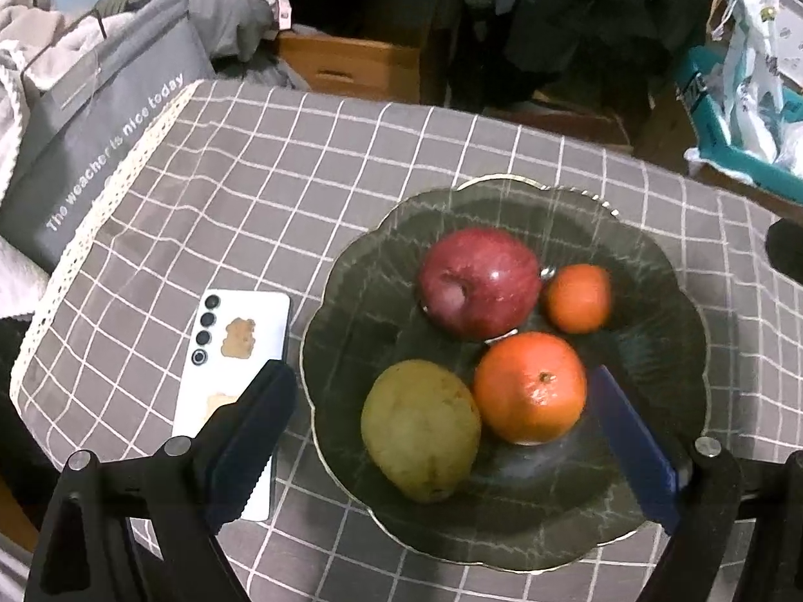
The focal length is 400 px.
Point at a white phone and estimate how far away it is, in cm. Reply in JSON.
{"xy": [238, 331], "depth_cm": 24.4}
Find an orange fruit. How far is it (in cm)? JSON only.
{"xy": [532, 381], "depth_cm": 19.3}
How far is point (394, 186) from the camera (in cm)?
31.7
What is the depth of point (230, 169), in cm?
31.5
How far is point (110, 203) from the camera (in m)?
0.28
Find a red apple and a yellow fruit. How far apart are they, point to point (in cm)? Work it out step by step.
Red apple: pixel (478, 282), depth ≈ 21.6 cm
Yellow fruit: pixel (420, 419), depth ≈ 17.8 cm
Offset in the image plane ≈ 7.0 cm
Depth offset = 21.6 - 17.8 = 3.8 cm
Distance = √(offset in the image plane² + depth offset²) = √(7.0² + 3.8²) = 8.0 cm
